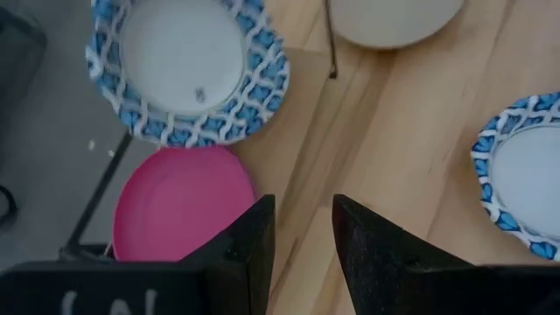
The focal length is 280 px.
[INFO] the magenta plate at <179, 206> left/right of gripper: Left
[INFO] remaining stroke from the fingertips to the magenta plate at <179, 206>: 22.8 cm
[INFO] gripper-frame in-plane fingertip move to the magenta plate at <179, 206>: Left by 14.4 cm, then down by 12.5 cm
